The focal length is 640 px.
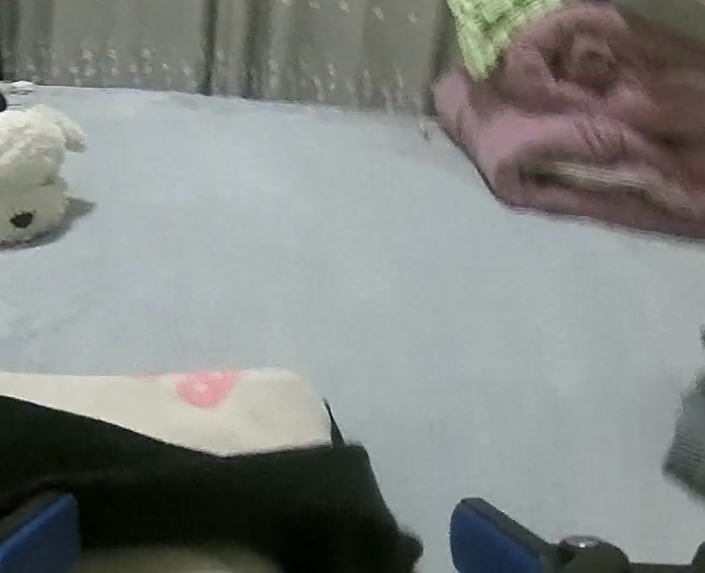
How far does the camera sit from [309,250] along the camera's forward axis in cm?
58.3

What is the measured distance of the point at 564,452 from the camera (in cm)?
35.1

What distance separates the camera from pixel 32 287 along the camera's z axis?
0.441 metres

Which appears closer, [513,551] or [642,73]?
[513,551]

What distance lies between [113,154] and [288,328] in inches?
21.19

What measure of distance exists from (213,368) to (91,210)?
1.048 feet

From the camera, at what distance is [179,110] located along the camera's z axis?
1.217m

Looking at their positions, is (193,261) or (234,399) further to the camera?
(193,261)

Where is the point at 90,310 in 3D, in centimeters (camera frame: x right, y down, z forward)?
(-18.2, 1.5, 42.2)

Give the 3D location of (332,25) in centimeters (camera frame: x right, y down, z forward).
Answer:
(-5.2, -97.8, 226.8)

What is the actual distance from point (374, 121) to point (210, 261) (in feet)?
2.892

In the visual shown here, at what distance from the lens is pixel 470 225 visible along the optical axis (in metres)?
0.731

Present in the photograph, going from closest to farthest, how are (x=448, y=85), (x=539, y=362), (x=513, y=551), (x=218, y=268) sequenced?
(x=513, y=551)
(x=539, y=362)
(x=218, y=268)
(x=448, y=85)

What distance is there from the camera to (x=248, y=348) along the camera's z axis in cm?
40.8

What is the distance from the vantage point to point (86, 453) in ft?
0.480

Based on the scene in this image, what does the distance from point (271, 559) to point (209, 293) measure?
1.032 ft

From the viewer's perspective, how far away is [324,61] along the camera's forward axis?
7.627 ft

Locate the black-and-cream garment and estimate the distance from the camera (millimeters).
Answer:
[53,466], 137 millimeters
